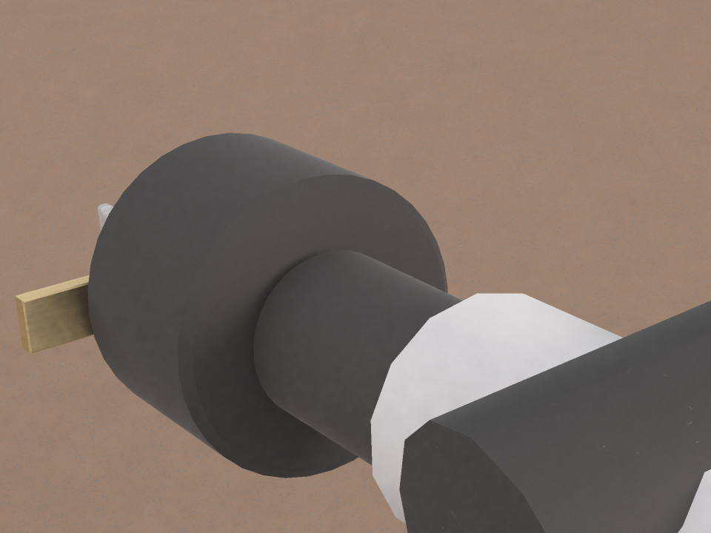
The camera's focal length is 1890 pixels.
Input: I'm trying to figure out if the spot at (267, 287) or the spot at (41, 500) is closer to the camera. Which?
Output: The spot at (267, 287).
Input: How far into the scene is the spot at (82, 259), counting from the camera (metres)?
Output: 2.5 m.
Input: Give me the depth of the spot at (506, 126). In metres, please.
Output: 2.7 m.
